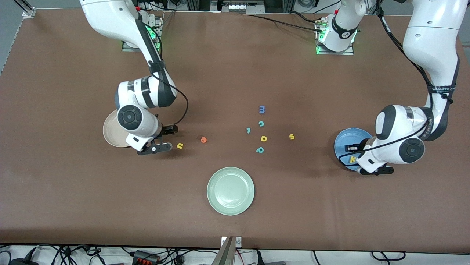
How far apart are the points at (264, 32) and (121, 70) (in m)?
0.78
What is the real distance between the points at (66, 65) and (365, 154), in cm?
143.9
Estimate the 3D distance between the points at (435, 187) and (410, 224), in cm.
20.3
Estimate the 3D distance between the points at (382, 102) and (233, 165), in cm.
78.7
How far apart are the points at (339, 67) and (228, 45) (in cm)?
58.6
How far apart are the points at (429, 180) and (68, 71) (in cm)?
177.8
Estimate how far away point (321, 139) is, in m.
1.10
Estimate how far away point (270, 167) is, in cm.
106.6
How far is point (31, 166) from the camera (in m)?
1.06
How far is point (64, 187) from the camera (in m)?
1.04
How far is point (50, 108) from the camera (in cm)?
115.8
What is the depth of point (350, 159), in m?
1.07
